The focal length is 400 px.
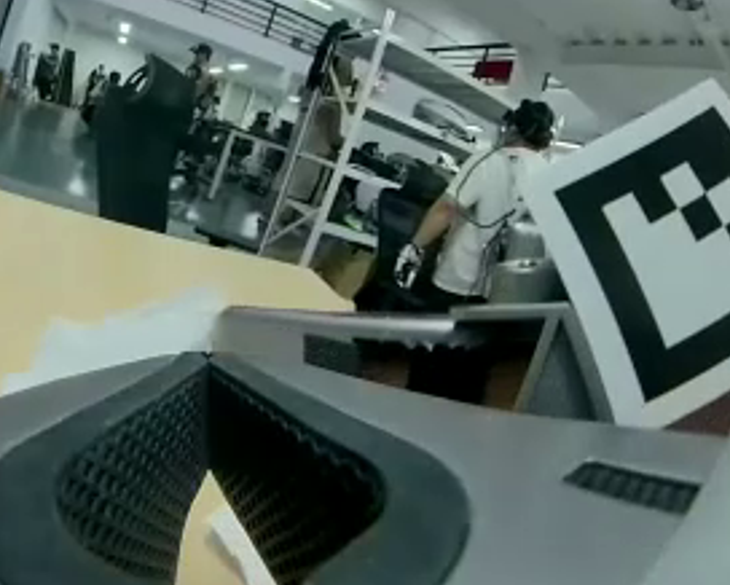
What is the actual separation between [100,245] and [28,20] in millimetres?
4477

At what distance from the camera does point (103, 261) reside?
588 mm

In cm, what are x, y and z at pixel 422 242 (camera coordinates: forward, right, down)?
(187.3, 25.3, -20.9)

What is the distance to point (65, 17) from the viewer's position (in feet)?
9.650

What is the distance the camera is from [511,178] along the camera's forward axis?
1.787 metres

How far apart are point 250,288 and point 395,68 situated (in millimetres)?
2470

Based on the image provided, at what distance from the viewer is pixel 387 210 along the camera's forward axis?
2.083 m

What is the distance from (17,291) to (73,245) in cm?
20.6

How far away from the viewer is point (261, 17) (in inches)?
157.33

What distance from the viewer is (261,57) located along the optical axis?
4200 millimetres

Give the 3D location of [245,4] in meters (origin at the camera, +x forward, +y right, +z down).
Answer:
(3.807, -1.182, -3.314)

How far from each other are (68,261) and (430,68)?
2.554m

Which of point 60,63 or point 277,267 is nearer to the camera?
point 277,267

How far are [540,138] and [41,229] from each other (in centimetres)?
192.2

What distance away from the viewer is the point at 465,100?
3043mm

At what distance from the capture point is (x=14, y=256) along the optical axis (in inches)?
17.79

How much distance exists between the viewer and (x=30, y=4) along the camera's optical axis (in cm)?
252.9

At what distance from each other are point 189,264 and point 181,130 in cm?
63.2

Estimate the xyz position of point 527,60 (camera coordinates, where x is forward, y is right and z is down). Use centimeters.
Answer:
(353.9, 165.1, -199.0)

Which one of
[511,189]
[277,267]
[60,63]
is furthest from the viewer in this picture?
[60,63]

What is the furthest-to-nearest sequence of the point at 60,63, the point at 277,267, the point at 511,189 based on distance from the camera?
1. the point at 60,63
2. the point at 511,189
3. the point at 277,267
